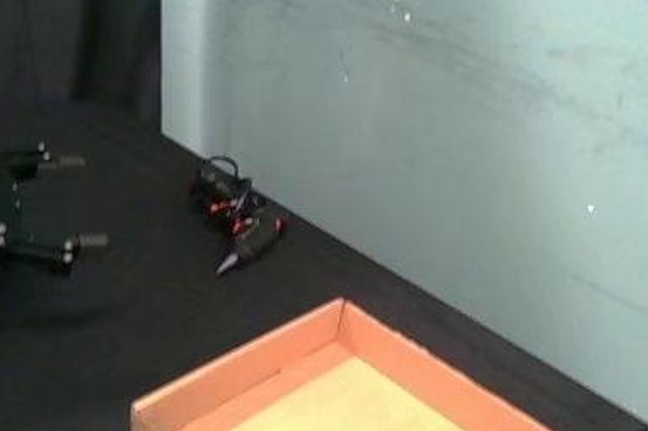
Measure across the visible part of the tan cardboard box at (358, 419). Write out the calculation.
Real size ≈ 26.6 cm
Endpoints: (132, 419), (536, 419)
Size in the image = 536 − 132 = 404 px
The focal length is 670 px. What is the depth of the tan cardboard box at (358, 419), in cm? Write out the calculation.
Distance from the camera = focal length × real size / size in the image = 670 × 26.6 / 404 = 44.1 cm
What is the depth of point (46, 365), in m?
0.48
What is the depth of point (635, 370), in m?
0.80
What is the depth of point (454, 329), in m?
0.60
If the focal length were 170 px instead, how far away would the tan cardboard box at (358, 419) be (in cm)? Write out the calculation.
Distance from the camera = focal length × real size / size in the image = 170 × 26.6 / 404 = 11.2 cm
